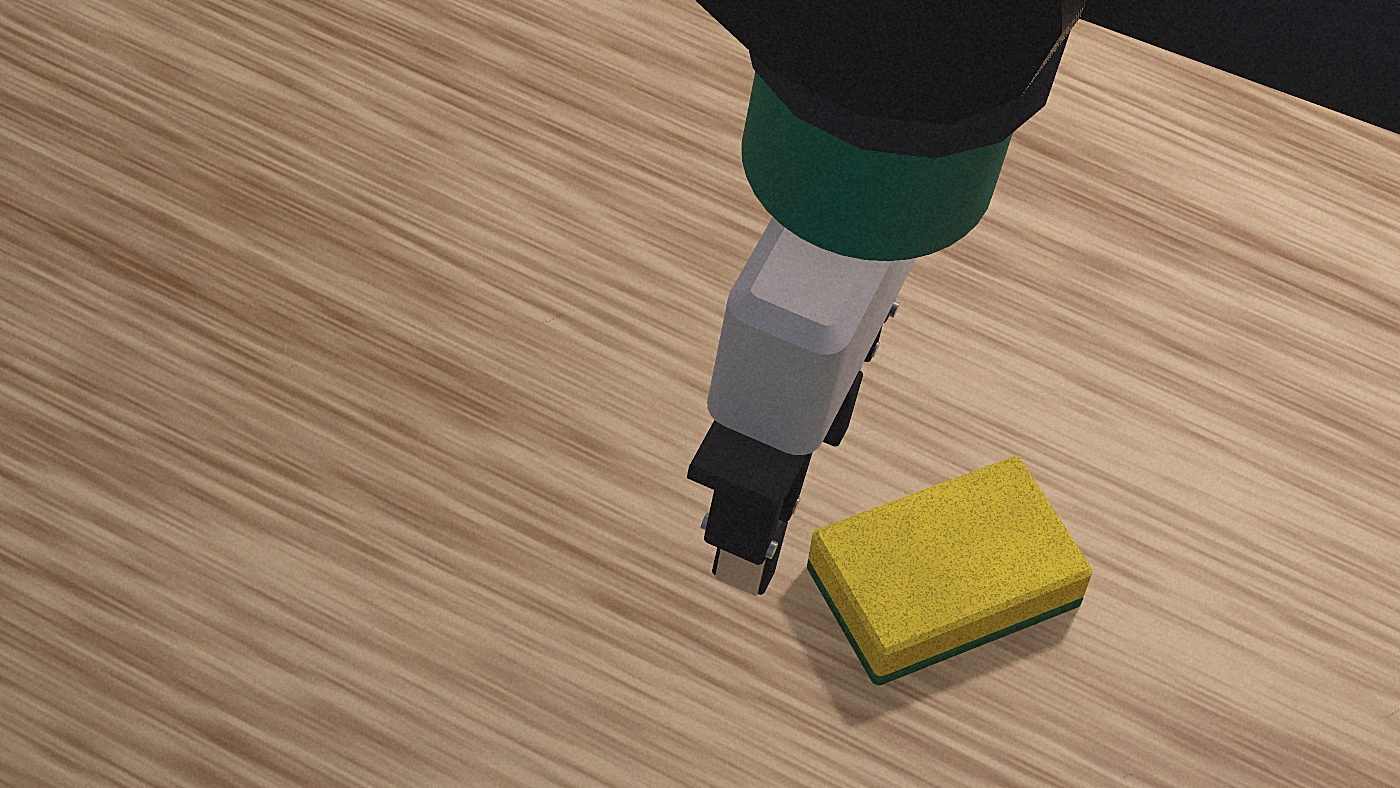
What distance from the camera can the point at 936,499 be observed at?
0.952 meters

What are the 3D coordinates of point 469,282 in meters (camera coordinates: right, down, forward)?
(-0.096, -0.046, 1.033)

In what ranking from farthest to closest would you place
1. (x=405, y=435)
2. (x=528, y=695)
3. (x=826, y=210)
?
(x=405, y=435) → (x=528, y=695) → (x=826, y=210)

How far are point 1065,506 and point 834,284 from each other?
1.497ft

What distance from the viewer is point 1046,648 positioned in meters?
0.946

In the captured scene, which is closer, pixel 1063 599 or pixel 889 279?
pixel 889 279

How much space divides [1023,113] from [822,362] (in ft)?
0.233

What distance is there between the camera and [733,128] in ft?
3.583

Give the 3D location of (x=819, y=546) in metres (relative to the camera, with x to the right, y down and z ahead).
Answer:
(0.045, 0.058, 0.938)

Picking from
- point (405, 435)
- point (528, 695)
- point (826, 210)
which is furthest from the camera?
point (405, 435)

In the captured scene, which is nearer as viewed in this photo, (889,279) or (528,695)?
(889,279)

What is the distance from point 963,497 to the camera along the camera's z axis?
95.3 centimetres

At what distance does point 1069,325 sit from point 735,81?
0.191 metres

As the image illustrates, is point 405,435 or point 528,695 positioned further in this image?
point 405,435

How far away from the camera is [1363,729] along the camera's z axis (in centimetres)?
93.3

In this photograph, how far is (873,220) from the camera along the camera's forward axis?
0.538 m

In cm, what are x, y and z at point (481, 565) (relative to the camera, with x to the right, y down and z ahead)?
(-8.4, 6.6, 95.2)

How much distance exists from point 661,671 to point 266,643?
148 mm

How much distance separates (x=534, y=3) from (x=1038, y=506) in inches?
13.76

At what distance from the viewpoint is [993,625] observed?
934 mm

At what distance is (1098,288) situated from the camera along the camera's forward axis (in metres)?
1.051

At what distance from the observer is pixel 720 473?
575 millimetres

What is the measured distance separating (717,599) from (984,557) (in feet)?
0.337
